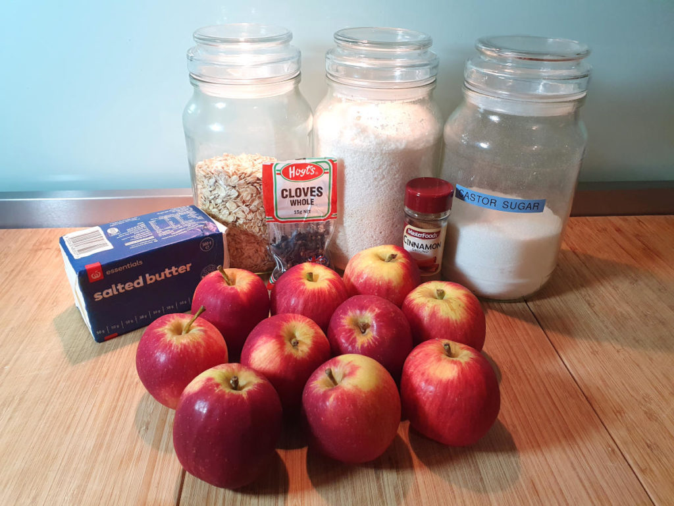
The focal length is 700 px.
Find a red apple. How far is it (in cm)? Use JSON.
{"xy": [227, 425], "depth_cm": 41.7}
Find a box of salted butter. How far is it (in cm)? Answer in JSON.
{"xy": [141, 266], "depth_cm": 53.7}
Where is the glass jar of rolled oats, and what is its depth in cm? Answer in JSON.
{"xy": [243, 127], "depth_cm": 61.0}
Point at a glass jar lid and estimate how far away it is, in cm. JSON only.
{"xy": [529, 68], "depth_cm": 53.7}
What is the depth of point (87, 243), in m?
0.544
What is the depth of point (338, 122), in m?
0.579
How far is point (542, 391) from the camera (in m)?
0.515
